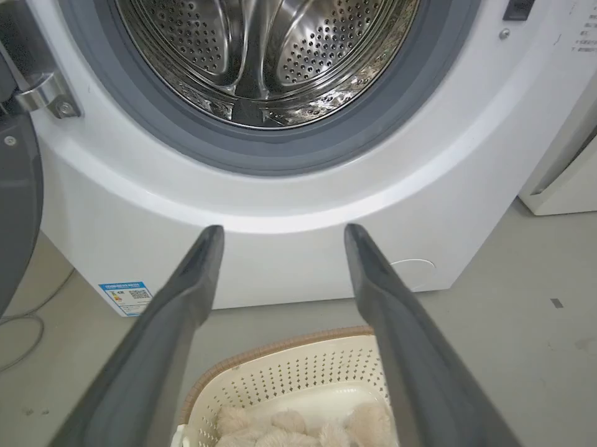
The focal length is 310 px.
the point at 17,398 observed depth:
483 millimetres
farther item, the point at 455,45 vs the point at 25,133:
the point at 455,45
estimated 3D distance, the point at 455,45 to the point at 25,133:
383 millimetres
the point at 466,416 z-depth:
51 millimetres
3D distance between the point at 17,398 and the point at 65,212:
390 millimetres
viewer distance to the point at 517,257:
685 millimetres
camera range to the point at 65,212:
349 millimetres
